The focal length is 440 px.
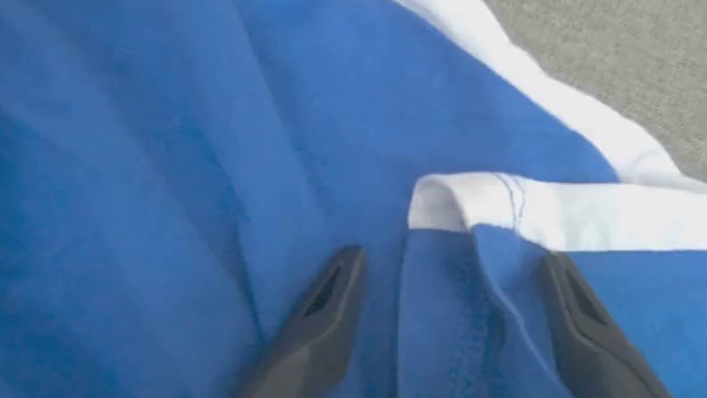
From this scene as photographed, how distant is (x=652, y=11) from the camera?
120mm

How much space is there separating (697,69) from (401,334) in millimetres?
116

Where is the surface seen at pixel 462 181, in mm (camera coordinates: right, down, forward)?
(28, -5, 109)

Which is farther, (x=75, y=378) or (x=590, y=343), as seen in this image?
(x=75, y=378)

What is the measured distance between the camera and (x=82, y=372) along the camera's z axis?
0.111 m

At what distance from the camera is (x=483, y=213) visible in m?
0.108

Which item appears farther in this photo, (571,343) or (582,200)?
(582,200)

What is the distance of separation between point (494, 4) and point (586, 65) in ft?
0.104

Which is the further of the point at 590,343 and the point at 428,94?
the point at 428,94

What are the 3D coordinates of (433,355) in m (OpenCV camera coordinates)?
(0.020, 0.039, 0.107)

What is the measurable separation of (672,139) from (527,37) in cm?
5.2

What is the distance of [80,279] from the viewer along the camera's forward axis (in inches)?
4.56

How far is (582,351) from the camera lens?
0.075 metres

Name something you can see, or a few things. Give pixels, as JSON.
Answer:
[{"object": "turned-over white hem band", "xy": [597, 217]}]

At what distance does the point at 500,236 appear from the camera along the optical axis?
0.107 meters

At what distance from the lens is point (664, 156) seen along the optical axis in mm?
112

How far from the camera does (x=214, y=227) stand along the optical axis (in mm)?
118
